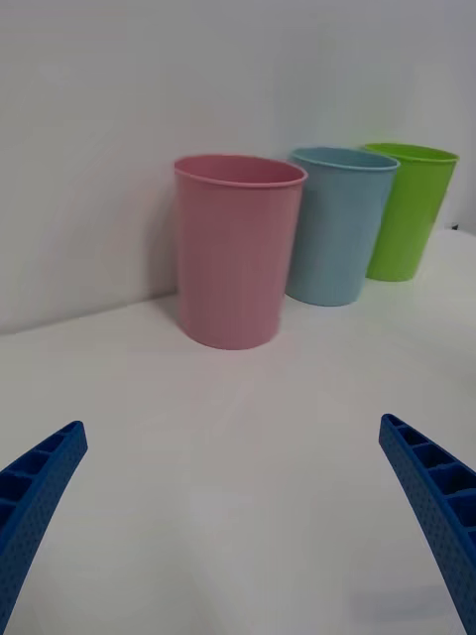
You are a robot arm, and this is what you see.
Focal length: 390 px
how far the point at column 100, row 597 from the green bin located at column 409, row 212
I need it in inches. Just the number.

26.4

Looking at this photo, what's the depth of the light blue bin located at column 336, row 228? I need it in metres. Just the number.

0.576

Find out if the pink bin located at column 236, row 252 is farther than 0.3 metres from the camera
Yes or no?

yes

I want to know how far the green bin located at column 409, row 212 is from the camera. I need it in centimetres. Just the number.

66.2

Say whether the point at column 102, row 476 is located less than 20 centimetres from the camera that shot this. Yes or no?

no

